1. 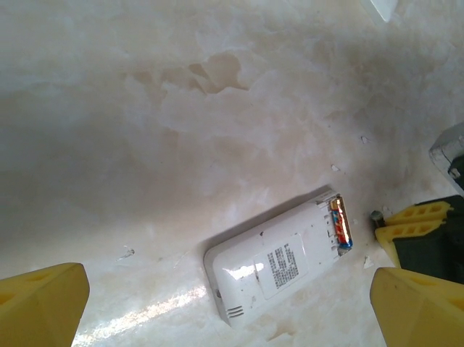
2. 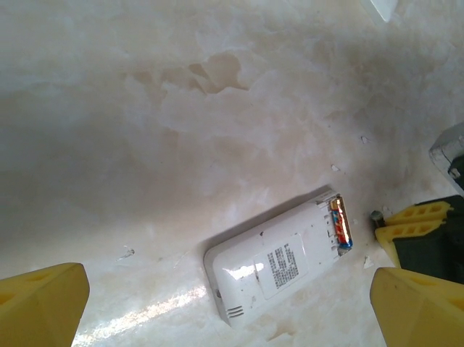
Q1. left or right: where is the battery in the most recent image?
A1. Right.

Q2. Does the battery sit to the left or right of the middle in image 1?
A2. Right.

